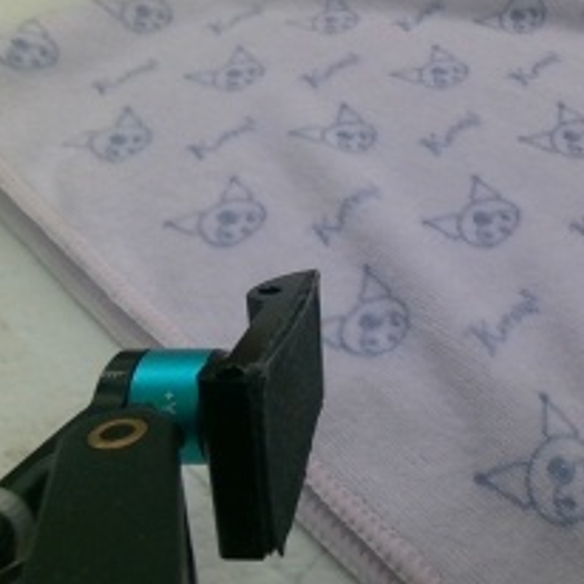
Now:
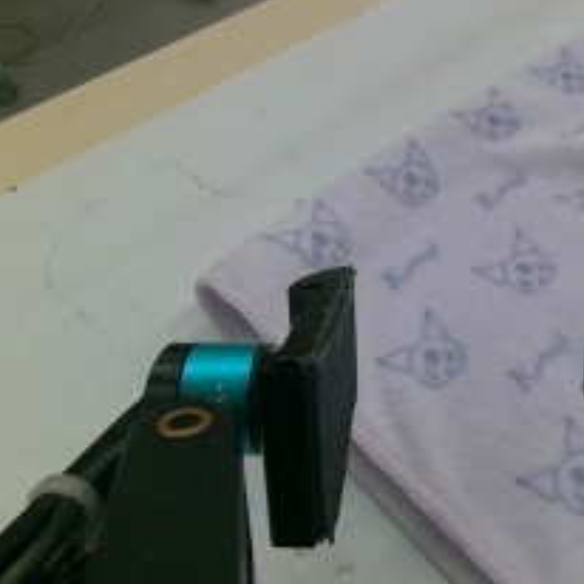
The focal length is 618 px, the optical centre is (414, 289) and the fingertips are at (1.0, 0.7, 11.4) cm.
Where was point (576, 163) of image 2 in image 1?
out of view
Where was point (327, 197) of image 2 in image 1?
[43, 15]
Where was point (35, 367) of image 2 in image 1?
out of view
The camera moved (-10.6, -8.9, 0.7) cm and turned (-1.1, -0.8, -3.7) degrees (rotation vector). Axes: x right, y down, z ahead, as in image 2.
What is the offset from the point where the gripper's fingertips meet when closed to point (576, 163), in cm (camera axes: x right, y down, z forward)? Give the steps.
Same point in image 1: out of view, so can't triangulate
Depth: about 27.8 cm
Right of the camera = (x - centre x) * depth / focal length = (576 - 414) * 27.8 / 618 = 7.3 cm
Down from the camera = (y - centre y) * depth / focal length = (163 - 289) * 27.8 / 618 = -5.7 cm
From the fingertips = (right, down, depth) - fingertips = (7.3, -5.7, 27.8) - (1.0, 0.7, 11.4) = (6.3, -6.4, 16.4) cm
Between the fingers? no
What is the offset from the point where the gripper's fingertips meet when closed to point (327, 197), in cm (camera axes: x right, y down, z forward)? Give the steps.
Same point in image 1: (43, 15)
Lens distortion: small
Without the rotation = (43, 15) rotated by (1.1, 0.8, 3.7) degrees = (70, -20)
Parallax in x = 70 - 327 = -257 px
Pixels from centre = 70 - 414 = -344 px
Depth = (focal length * move right - pixels from centre * move ahead) / parallax = (618 * (-10.6) - (-344) * 0.7) / (-257) = (-6550.8 - (-240.8)) / (-257) = -6310 / (-257) = 24.6 cm
Right of the camera = (x - centre x) * depth / focal length = (327 - 414) * 24.6 / 618 = -3.5 cm
Down from the camera = (y - centre y) * depth / focal length = (197 - 289) * 24.6 / 618 = -3.7 cm
From the fingertips = (right, down, depth) - fingertips = (-3.5, -3.7, 24.6) - (1.0, 0.7, 11.4) = (-4.5, -4.4, 13.2) cm
Between the fingers? no
